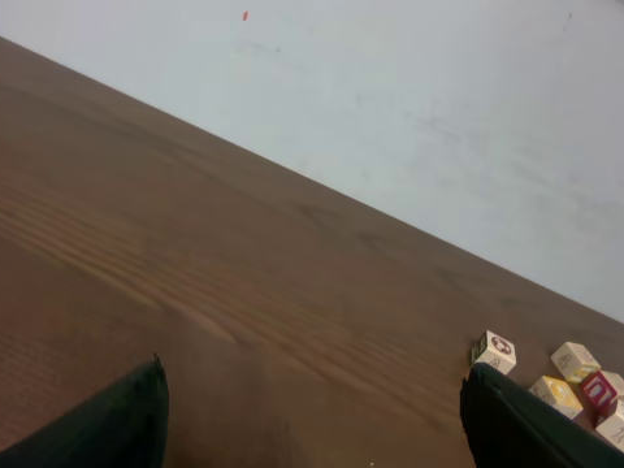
farther one between pixel (555, 137) and pixel (163, 215): pixel (555, 137)
farther one between pixel (425, 238) and pixel (155, 414): pixel (425, 238)
farther one between pixel (619, 333) and pixel (130, 271): pixel (619, 333)
distance camera to pixel (259, 359): 31.2 centimetres
pixel (259, 359)–pixel (619, 333) distance: 57.6 centimetres
